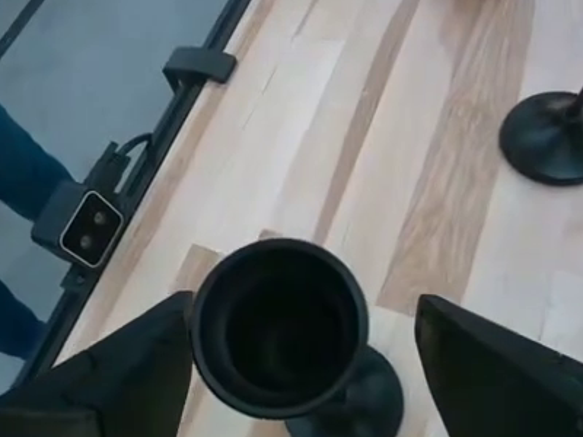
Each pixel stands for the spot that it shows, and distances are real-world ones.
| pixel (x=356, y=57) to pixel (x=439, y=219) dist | 152mm. |
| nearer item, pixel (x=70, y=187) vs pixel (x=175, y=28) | Pixel (x=70, y=187). |
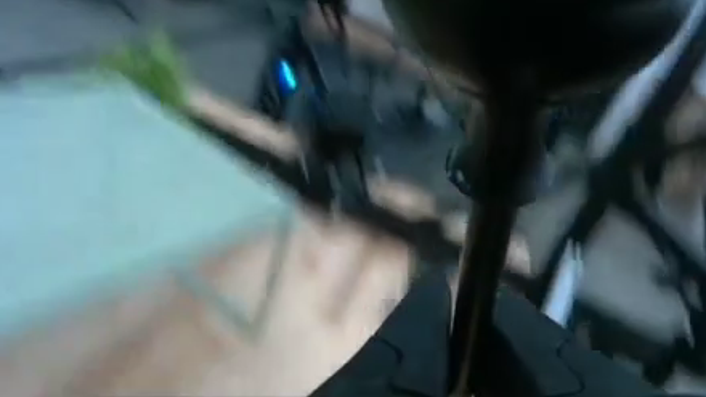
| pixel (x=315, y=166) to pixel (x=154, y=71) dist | 239mm. |
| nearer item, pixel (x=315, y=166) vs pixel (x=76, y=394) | Pixel (x=76, y=394). |
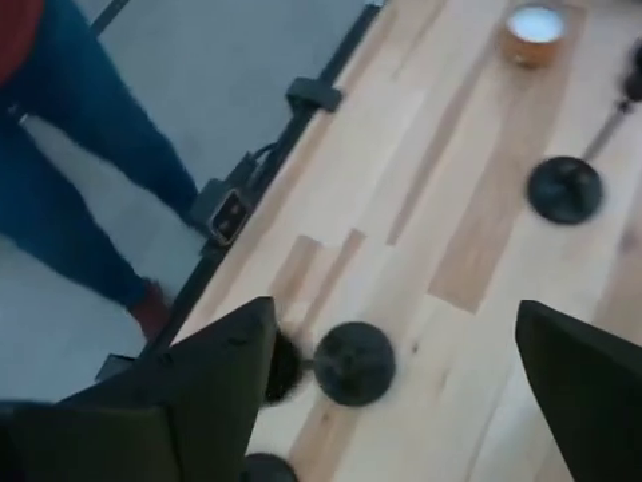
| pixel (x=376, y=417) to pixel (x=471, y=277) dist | 144mm. |
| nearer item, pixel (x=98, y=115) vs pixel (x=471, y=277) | Pixel (x=471, y=277). |
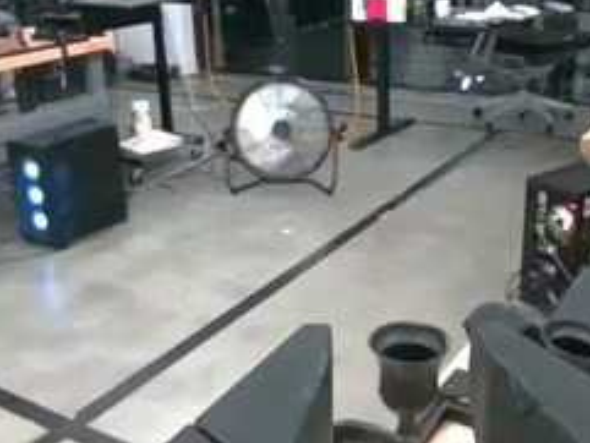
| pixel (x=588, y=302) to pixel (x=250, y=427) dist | 363mm. |
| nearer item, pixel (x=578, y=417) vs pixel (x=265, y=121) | Pixel (x=578, y=417). |
